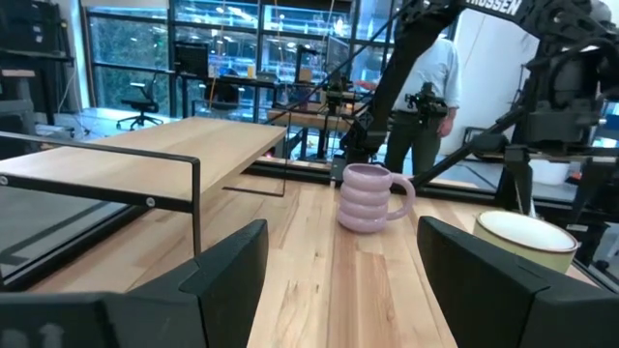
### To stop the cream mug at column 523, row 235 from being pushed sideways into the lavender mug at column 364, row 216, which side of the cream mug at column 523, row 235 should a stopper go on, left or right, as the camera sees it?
Left

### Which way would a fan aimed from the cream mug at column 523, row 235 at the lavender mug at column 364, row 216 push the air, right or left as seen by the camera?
Left

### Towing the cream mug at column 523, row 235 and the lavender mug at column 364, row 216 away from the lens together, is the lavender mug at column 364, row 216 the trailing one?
No

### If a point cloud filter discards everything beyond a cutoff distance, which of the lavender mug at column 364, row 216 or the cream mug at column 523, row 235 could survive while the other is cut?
The cream mug

